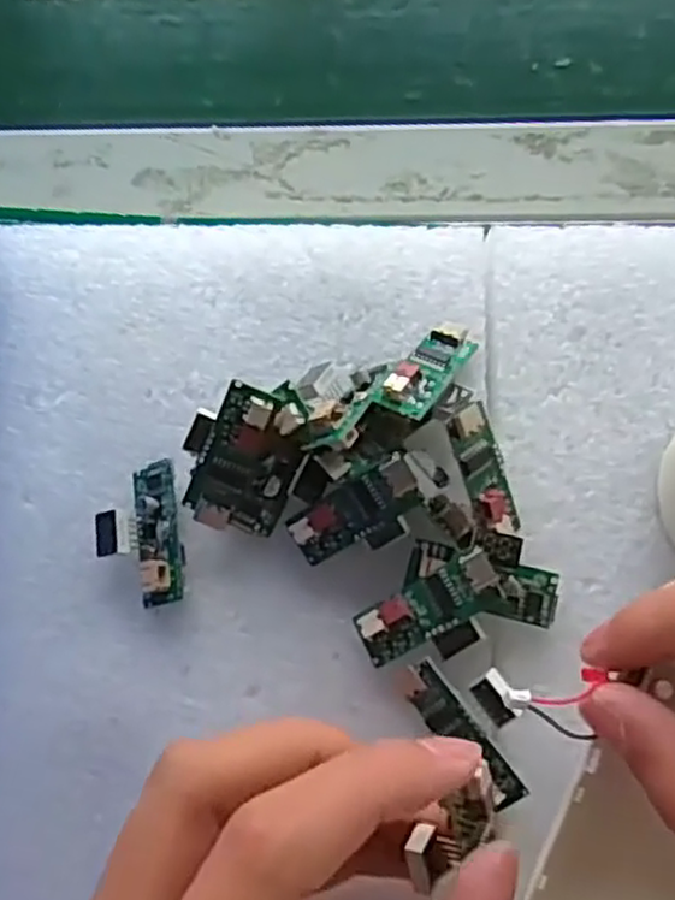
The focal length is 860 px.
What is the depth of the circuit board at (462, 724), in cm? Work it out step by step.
Opposite edges: (413, 666), (513, 804)
Actual size ≈ 4.1 cm
Apparent size = √((513 - 413)² + (804 - 666)²) = 170 px
Depth = focal length × actual size / apparent size = 860 × 4.1 / 170 = 20.7 cm
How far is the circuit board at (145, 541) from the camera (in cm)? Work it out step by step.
Opposite edges: (135, 471), (154, 607)
Actual size ≈ 3.7 cm
Apparent size = √((154 - 135)² + (607 - 471)²) = 137 px
Depth = focal length × actual size / apparent size = 860 × 3.7 / 137 = 23.2 cm
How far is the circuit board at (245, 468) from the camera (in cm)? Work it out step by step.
Opposite edges: (246, 383), (247, 533)
Actual size ≈ 4.0 cm
Apparent size = √((247 - 246)² + (533 - 383)²) = 150 px
Depth = focal length × actual size / apparent size = 860 × 4.0 / 150 = 22.9 cm
